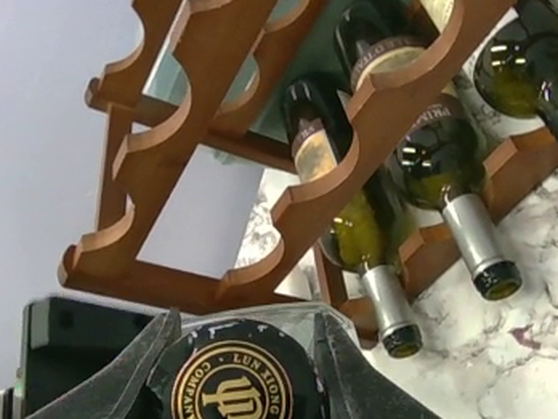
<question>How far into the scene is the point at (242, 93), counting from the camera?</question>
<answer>Maybe 61.4 centimetres.</answer>
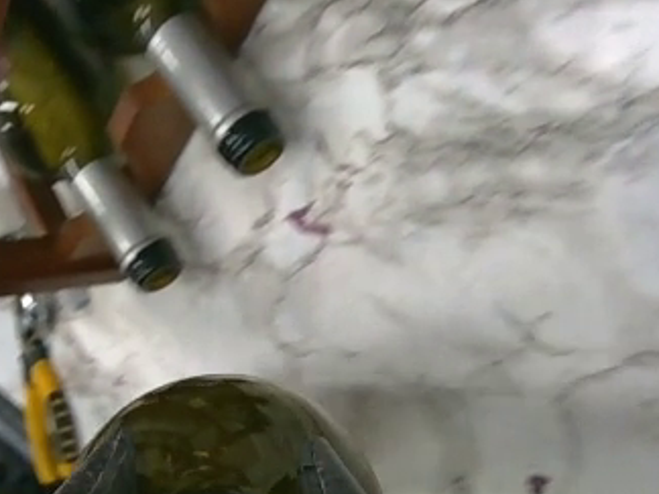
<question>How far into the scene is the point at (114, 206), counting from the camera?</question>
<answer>Maybe 39.6 centimetres.</answer>
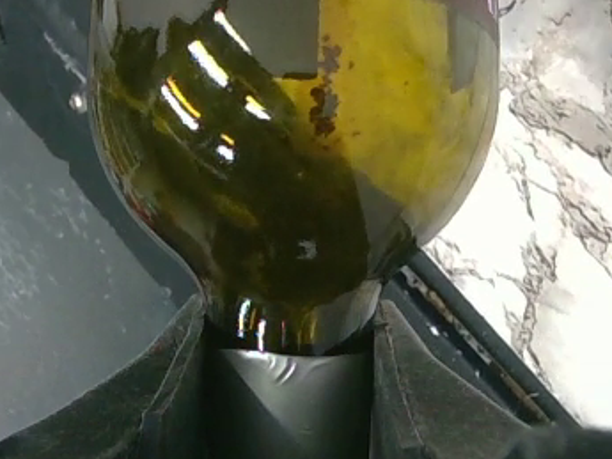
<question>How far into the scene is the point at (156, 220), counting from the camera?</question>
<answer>Maybe 11.3 centimetres.</answer>
